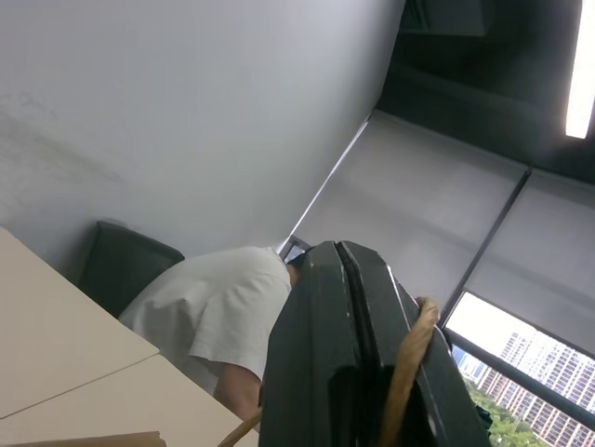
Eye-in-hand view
1. I'd like the distance from the camera to point (x=155, y=318).
1. 438 mm 2. 863 mm
2
2. In the actual world, point (x=59, y=168) is how far from point (x=239, y=361)?
1. 1119 mm 2. 316 mm 3. 168 mm 4. 595 mm
4
3. Is point (x=59, y=168) nearer to the camera than point (x=111, y=175), or the other way round?
1. point (x=111, y=175) 2. point (x=59, y=168)
2
4. Compute the depth of point (x=171, y=343) in camera coordinates.
1. 830 mm 2. 536 mm
1
